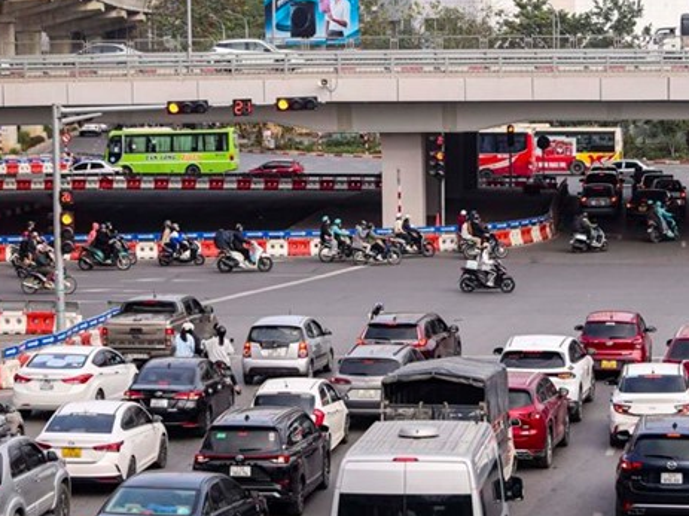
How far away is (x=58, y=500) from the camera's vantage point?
24.8 meters

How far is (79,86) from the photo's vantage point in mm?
67738

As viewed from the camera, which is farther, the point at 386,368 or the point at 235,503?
the point at 386,368

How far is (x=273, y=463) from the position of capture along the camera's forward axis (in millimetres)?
24825

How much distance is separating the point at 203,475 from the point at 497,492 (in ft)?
13.1

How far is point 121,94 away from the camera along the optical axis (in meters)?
67.7

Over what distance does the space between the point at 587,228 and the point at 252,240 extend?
11.3 m

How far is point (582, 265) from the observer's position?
58.5m

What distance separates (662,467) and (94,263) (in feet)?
127

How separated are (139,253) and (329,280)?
984 cm

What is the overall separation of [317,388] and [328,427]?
0.63 meters

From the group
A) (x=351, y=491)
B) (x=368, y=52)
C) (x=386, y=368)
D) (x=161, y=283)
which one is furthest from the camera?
(x=368, y=52)

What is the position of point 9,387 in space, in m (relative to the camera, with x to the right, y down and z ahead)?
(-6.52, 2.53, 36.76)

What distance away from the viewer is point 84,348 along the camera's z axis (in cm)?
3324

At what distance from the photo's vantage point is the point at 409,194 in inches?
2646

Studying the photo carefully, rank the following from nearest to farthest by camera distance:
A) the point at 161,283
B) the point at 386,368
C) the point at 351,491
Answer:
1. the point at 351,491
2. the point at 386,368
3. the point at 161,283

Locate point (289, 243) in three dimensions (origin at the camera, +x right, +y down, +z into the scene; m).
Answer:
(-1.87, -0.50, 63.66)

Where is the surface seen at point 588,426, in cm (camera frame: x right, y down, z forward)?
(422, 291, 3209)

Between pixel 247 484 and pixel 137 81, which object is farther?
pixel 137 81

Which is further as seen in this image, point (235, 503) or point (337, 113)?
point (337, 113)

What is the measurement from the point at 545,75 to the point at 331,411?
37101 mm

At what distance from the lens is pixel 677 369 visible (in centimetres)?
2973

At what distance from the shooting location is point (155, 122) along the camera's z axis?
73.4 meters
